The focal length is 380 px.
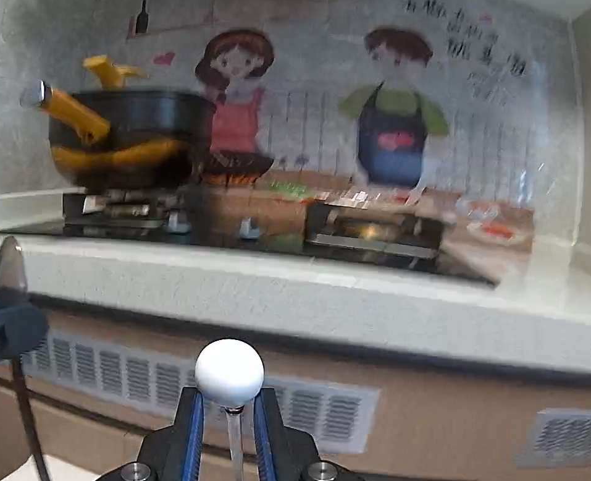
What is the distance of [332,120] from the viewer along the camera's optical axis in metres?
0.88

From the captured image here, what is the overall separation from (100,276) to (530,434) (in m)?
0.50

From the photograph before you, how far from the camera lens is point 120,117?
0.51 meters

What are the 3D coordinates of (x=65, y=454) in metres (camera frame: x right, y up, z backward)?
(-0.331, -0.308, -0.416)

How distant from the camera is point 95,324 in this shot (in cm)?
37.8

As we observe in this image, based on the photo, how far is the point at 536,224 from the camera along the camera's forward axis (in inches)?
32.90

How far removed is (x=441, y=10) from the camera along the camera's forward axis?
2.623 feet

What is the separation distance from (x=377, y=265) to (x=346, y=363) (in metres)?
0.11

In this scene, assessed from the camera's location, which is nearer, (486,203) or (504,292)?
(504,292)

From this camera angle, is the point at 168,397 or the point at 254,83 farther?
the point at 254,83

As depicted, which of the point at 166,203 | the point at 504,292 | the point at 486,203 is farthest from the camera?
the point at 486,203

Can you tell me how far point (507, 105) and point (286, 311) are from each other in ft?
2.77

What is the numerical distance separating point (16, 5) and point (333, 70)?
2.596ft

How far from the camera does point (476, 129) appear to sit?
2.731 feet

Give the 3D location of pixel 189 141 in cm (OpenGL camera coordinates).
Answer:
(-16.8, 16.7, -59.7)

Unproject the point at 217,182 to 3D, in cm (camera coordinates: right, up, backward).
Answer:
(-19.1, 14.8, -92.7)

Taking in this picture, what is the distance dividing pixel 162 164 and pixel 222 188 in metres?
0.35

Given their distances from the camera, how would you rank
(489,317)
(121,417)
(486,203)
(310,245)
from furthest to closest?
(486,203) > (310,245) > (121,417) > (489,317)

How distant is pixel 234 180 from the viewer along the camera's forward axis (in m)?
0.92

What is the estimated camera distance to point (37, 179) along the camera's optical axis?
31.52 inches

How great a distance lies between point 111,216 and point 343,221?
15.65 inches

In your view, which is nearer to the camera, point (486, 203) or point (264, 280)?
point (264, 280)

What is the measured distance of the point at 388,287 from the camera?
0.31 meters
